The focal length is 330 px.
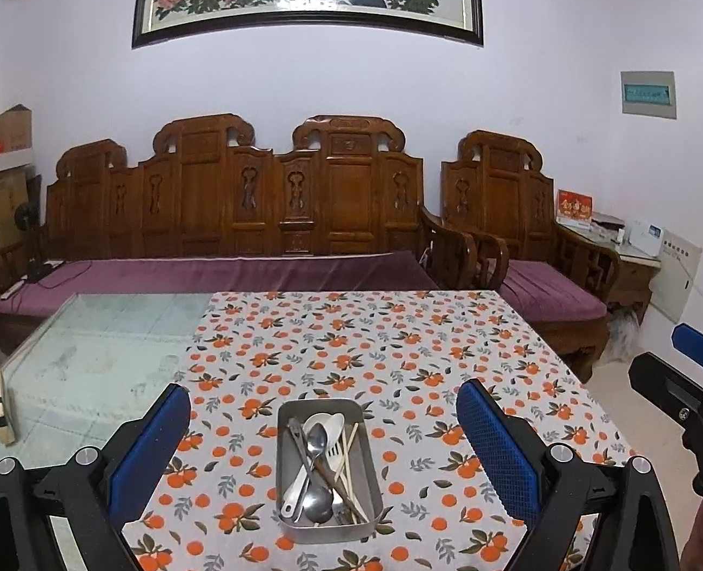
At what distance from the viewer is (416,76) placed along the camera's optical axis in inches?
54.14

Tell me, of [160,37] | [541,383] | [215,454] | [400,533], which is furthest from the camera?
[160,37]

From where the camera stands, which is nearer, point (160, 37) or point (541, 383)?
point (541, 383)

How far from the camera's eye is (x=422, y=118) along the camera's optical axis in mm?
1459

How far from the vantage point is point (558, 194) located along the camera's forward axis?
1.598 metres

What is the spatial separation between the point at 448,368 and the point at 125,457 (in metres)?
0.648

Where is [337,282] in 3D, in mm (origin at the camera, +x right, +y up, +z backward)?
(-51, 10, -1259)

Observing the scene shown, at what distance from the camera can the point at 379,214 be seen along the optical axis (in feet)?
5.028

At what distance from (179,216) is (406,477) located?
1.490 metres

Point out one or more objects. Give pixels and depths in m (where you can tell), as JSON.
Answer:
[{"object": "rectangular metal tray", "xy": [290, 521]}, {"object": "small block", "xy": [1, 408]}, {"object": "orange-patterned tablecloth", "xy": [379, 356], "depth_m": 0.670}, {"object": "carved wooden bench", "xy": [271, 204], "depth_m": 1.472}, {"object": "matching chair", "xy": [514, 215], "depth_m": 1.600}]

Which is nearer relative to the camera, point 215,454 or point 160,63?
point 215,454

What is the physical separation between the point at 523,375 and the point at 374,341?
34.0 centimetres

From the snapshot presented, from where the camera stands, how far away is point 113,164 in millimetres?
1330

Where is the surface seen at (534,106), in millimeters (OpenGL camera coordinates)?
(1041, 993, -1452)

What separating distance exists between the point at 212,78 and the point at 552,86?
6.048 ft

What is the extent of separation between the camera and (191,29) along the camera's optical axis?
1.137 m

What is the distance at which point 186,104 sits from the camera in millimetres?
1307

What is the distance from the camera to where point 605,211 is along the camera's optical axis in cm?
164.6
